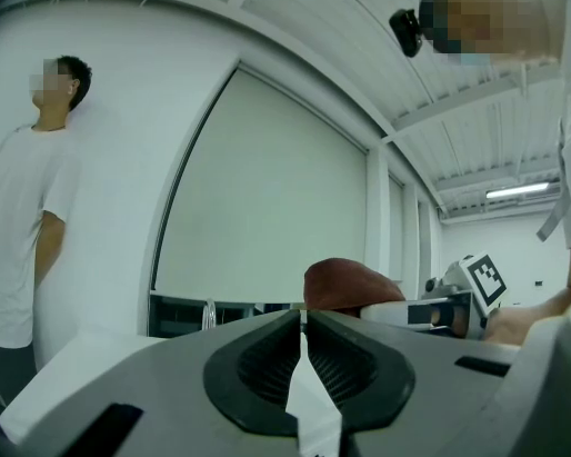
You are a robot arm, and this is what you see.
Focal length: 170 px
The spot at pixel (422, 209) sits 2.54 m from the camera.
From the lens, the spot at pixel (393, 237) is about 1.89 m away.
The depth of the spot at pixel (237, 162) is 0.94 m.
